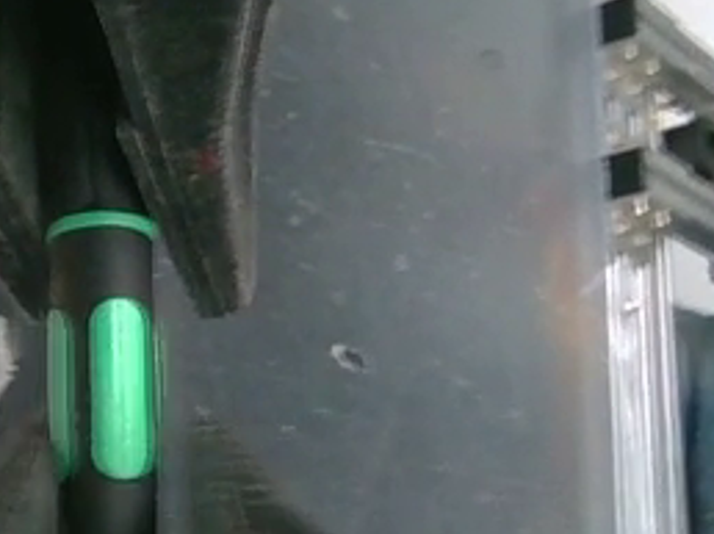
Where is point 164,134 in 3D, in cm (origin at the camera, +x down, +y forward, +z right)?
(-1.4, 11.2, -2.0)

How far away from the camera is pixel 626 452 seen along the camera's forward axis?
27.04 inches

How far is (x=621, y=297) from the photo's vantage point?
2.358 feet

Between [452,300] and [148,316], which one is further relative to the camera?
[452,300]

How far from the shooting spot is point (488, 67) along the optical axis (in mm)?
648

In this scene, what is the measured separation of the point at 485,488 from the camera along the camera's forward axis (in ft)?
1.856

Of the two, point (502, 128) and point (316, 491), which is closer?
point (316, 491)

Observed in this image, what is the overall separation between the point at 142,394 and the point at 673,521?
63.8cm

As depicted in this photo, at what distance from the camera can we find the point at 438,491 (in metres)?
0.533

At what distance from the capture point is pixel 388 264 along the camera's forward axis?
0.537 m

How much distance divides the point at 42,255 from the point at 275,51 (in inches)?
15.00

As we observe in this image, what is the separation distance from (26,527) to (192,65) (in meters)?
0.047

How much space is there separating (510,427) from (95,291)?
0.495 m

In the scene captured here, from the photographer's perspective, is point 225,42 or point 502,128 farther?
point 502,128

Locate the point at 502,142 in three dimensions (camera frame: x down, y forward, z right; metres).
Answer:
(-0.071, 0.643, 0.080)

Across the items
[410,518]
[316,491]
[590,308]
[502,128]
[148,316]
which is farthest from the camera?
[590,308]

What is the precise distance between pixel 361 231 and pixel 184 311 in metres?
0.127

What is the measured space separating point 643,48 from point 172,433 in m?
0.481

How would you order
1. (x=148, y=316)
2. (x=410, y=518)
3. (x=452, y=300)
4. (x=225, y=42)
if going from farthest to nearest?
(x=452, y=300)
(x=410, y=518)
(x=148, y=316)
(x=225, y=42)

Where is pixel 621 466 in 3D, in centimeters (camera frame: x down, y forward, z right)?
(12.1, 68.1, 15.6)

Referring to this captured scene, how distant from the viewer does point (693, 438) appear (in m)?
0.980

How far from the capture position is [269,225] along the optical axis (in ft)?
1.550

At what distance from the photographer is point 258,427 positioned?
1.455 ft
